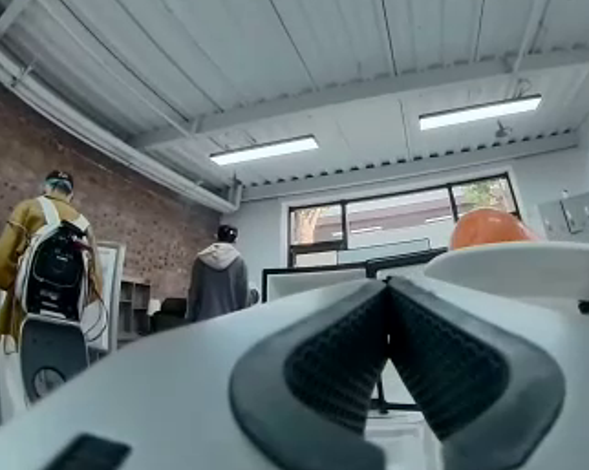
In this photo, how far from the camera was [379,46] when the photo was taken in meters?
1.664

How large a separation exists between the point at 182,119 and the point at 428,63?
8.277ft

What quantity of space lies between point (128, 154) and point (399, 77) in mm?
2830

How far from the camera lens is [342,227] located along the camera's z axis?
4.266m

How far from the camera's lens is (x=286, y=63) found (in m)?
1.938

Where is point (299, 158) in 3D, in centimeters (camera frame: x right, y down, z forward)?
(3.5, -99.3, 358.5)

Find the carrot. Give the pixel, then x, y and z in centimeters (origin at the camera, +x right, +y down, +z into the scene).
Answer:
[487, 225], at (9.4, 0.1, 11.7)

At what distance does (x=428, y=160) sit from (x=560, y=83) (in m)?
2.041

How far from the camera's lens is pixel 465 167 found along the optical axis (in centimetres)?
338.9

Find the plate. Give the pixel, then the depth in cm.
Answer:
(531, 271), 9.7 cm

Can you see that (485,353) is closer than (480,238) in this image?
Yes

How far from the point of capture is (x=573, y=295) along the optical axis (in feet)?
0.315

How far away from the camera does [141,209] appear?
339.3 cm

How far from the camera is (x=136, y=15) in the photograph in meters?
1.546

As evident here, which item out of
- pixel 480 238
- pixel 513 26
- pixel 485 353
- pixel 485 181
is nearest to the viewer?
pixel 485 353

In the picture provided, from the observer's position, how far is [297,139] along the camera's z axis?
97.76 inches

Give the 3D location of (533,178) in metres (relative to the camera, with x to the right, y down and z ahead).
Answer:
(3.354, -0.609, 2.932)

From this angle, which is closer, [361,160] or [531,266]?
[531,266]

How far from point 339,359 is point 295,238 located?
444.9 cm
